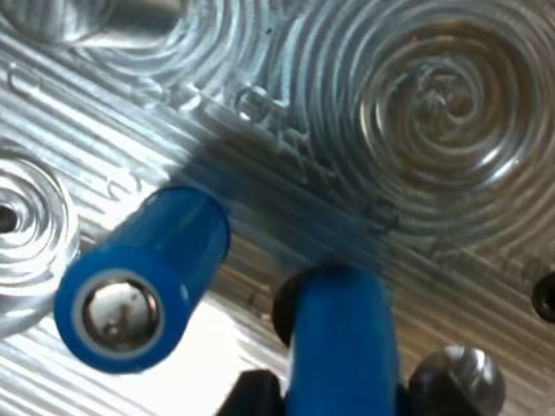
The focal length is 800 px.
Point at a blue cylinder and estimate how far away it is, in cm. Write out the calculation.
Location: (168, 250)
Opposite edges: (92, 250), (195, 305)
Apparent size = sqrt((195 - 92)^2 + (305 - 250)^2) = 117 px
Physical size ≈ 1.6 cm
Depth = focal length * physical size / apparent size = 800 * 1.6 / 117 = 10.9 cm
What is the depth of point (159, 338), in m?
0.108
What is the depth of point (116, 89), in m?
0.148
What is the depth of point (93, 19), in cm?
10.3
